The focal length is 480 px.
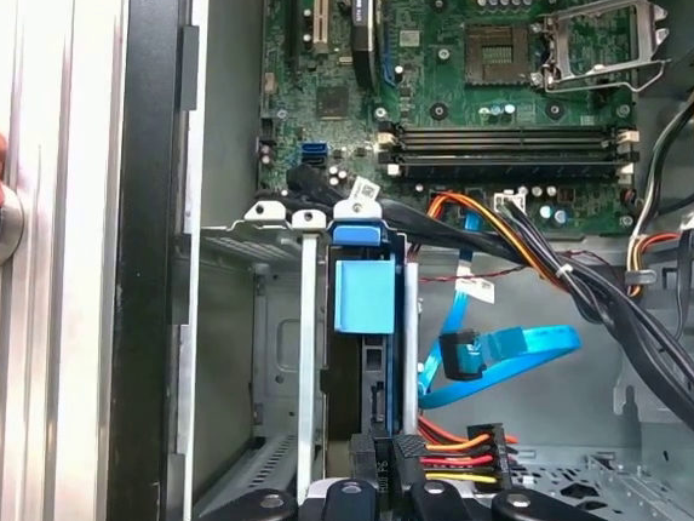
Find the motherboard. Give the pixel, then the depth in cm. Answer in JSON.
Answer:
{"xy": [502, 85], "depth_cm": 31.7}

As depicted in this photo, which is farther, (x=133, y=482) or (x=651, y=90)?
(x=651, y=90)

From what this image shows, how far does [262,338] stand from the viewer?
1.084ft

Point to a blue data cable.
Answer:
(502, 353)

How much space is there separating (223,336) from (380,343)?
0.123 m

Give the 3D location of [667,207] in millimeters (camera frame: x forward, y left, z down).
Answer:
(307, -209, -34)

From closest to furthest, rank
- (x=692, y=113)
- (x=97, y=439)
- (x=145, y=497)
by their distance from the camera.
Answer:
(x=145, y=497), (x=692, y=113), (x=97, y=439)

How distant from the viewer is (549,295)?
0.321m

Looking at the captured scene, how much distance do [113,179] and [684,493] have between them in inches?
16.39

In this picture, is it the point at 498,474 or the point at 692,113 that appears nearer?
the point at 498,474

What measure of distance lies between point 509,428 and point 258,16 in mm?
325

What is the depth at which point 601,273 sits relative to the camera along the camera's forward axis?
0.308 m

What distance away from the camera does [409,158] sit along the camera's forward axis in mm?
309

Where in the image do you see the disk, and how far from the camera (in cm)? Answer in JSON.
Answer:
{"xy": [367, 341], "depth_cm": 17.6}

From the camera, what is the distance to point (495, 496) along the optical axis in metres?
0.109

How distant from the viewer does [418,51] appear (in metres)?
0.325

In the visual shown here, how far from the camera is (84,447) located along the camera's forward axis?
1.120 ft

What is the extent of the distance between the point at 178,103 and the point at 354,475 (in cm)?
13.6

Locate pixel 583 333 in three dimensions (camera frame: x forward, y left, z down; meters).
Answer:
(0.317, -0.158, 0.049)

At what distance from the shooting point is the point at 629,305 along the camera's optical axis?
0.230 m
